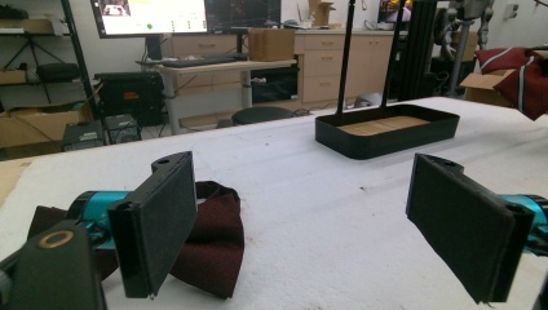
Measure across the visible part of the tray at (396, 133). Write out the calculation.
Physical span ≈ 20.0 cm
Opposite edges: (317, 141), (458, 120)
Apparent span = sqrt((458 - 317)^2 + (141 - 120)^2) = 143 px
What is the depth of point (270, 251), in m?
0.191
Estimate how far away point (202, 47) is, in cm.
236.2
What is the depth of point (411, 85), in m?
2.701
